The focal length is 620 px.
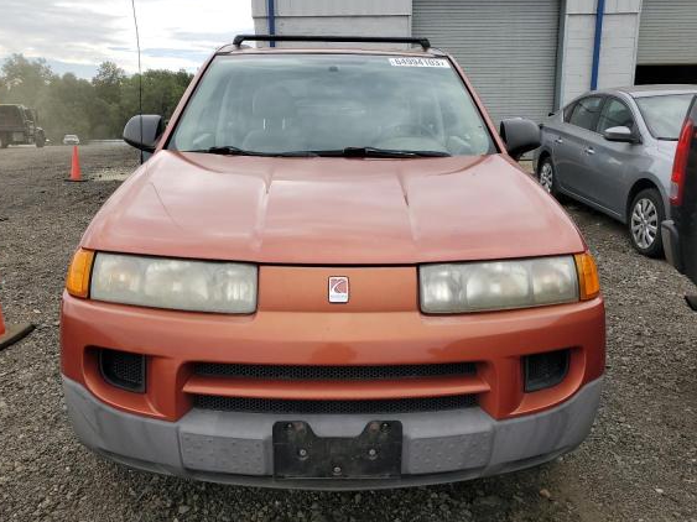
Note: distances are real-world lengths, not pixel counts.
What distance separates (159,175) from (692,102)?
106 inches

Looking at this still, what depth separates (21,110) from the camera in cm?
3136

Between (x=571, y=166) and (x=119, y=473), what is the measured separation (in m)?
6.35

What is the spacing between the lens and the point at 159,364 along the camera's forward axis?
1.72m

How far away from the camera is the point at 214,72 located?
10.5 feet

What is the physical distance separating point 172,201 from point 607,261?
465 centimetres

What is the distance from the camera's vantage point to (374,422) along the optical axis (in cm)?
171

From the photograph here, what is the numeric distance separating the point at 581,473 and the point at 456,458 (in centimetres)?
101

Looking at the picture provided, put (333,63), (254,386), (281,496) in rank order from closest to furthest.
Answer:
1. (254,386)
2. (281,496)
3. (333,63)

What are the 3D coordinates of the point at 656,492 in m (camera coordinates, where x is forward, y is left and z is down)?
(2.34, -1.16, 0.88)

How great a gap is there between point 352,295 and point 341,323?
88mm

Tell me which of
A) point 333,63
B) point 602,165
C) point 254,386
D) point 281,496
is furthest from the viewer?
point 602,165

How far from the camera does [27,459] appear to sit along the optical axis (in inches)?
98.7

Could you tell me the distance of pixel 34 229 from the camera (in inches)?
281

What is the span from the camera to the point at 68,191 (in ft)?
33.9

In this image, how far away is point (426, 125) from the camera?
2963mm

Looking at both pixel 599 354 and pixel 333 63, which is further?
pixel 333 63

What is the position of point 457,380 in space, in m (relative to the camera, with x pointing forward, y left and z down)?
(1.77, -0.31, 0.34)

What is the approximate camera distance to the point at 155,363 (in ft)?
5.67

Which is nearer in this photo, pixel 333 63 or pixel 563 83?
pixel 333 63

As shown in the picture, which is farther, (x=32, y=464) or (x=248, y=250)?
(x=32, y=464)

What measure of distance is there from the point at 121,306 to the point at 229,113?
1.43 m

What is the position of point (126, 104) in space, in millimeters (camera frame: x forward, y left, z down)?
(4766, 1712, -1210)
